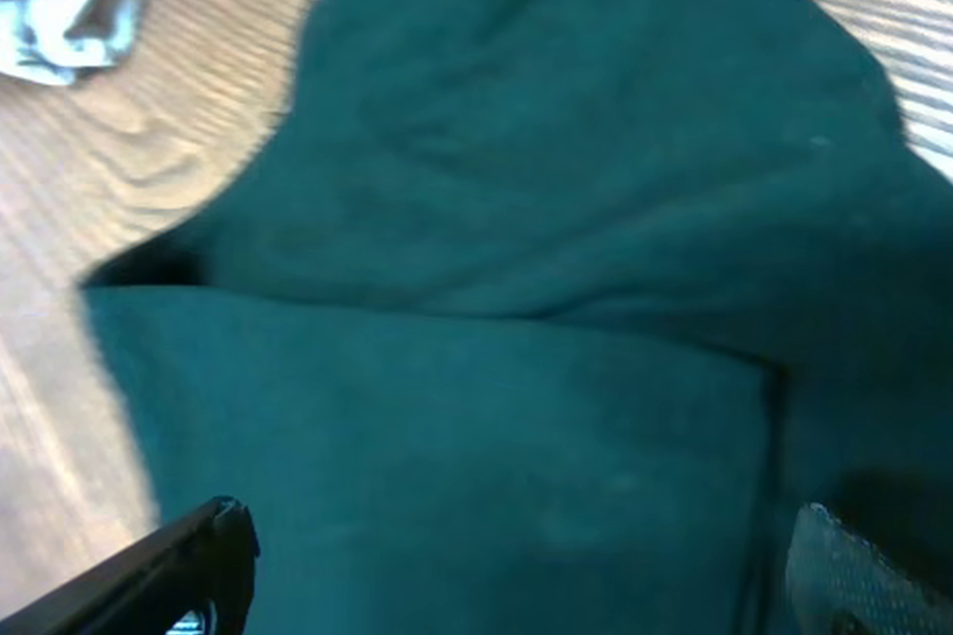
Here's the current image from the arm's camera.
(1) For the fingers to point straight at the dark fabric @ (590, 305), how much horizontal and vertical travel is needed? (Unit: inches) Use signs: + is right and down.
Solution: (0.6, -0.1)
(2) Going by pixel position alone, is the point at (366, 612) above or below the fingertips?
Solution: below
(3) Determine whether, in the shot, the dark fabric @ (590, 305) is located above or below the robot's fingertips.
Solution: above
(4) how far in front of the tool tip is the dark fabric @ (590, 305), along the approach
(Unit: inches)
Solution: 2.8
